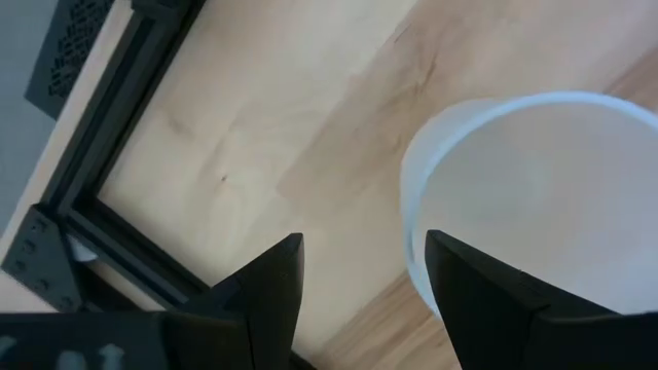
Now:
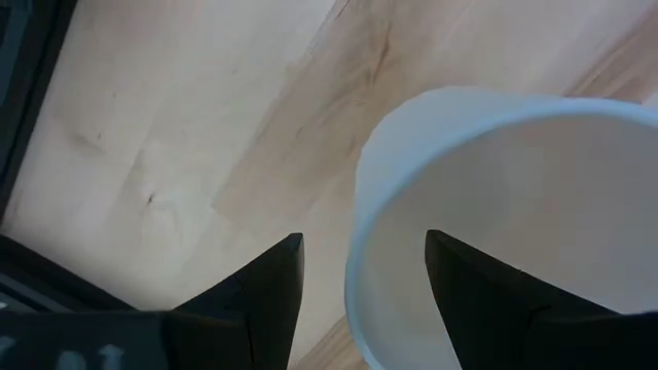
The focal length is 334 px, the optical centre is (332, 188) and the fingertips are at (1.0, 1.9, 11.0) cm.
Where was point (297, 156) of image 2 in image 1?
[352, 150]
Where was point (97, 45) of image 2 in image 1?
[205, 51]
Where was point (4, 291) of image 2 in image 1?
[95, 242]
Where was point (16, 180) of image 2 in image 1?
[120, 155]
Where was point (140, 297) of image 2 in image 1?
[199, 266]
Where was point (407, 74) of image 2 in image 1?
[449, 88]
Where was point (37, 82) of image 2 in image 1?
[155, 77]
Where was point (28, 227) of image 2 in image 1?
[120, 193]
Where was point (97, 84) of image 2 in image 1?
[198, 82]
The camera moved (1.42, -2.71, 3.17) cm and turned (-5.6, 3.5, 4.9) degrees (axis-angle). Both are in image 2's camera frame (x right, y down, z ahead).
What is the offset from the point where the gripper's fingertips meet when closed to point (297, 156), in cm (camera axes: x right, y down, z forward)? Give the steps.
Same point in image 1: (352, 150)
Lens distortion: small
With the camera's turn undone = (352, 150) rotated by (5.6, -3.5, -4.9) degrees = (327, 116)
Shift in y = 116 − 156 = -40 px
Pixels from centre = 116 − 188 = -72 px
Depth = (focal length × move down − pixels from centre × move ahead) ÷ shift = (334 × (-2.71) − (-72) × 3.17) ÷ (-40) = (-905.14 − (-228.24)) ÷ (-40) = -676.9 ÷ (-40) = 16.9 cm
Right of the camera = (x − centre x) × depth ÷ focal length = (297 − 332) × 16.9 ÷ 334 = -1.8 cm
Down from the camera = (y − centre y) × depth ÷ focal length = (156 − 188) × 16.9 ÷ 334 = -1.6 cm
From the fingertips = (right, down, depth) − fingertips = (-1.8, -1.6, 16.9) − (1.0, 1.9, 11.0) = (-2.8, -3.5, 5.9) cm
If I closed now, would that point be between the fingertips? no
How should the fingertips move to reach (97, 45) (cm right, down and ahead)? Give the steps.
Same point in image 1: (205, 51)
Lens distortion: small
With the camera's turn undone = (205, 51) rotated by (5.6, -3.5, -4.9) degrees = (161, 20)
Shift in x = 161 − 97 = 64 px
Pixels from centre = 161 − 332 = -171 px
Depth = (focal length × move right − pixels from centre × move ahead) ÷ shift = (334 × 1.42 − (-171) × 3.17) ÷ 64 = (474.28 − (-542.07)) ÷ 64 = 1016.35 ÷ 64 = 15.9 cm
Right of the camera ≈ -11.4 cm
Down from the camera ≈ -6.9 cm
From the fingertips = (right, down, depth) − fingertips = (-11.4, -6.9, 15.9) − (1.0, 1.9, 11.0) = (-12.4, -8.8, 4.9) cm
If I closed now, would that point be between the fingertips? no
